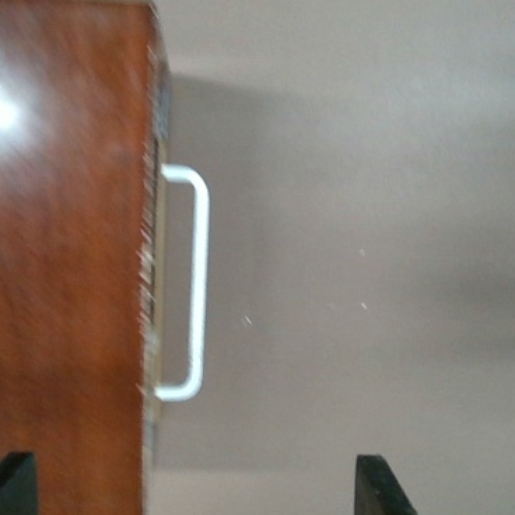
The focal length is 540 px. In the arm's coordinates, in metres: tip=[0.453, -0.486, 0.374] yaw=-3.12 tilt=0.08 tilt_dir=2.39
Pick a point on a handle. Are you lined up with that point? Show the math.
Handle: pixel (177, 174)
Going straight down, the gripper lands at: (196, 306)
Error right in the image: about -0.011 m
Error up in the image: about 0.102 m
Image right, in the arm's axes = (cos(yaw), sin(yaw)) = (cos(-3.12), sin(-3.12)) = (-1.000, -0.022)
Image up, in the arm's axes = (-sin(yaw), cos(yaw)) = (0.022, -1.000)
Move = error right * image right + error up * image up = -0.011 * (-1.000, -0.022) + 0.102 * (0.022, -1.000) = (0.013, -0.102) m
New position = tip + move = (0.453, -0.486) + (0.013, -0.102) = (0.466, -0.588) m
Length of the move = sqrt(0.013^2 + (-0.102)^2) = 0.103 m
Lined up (within 0.02 m)? 0.103 >= 0.02, so no
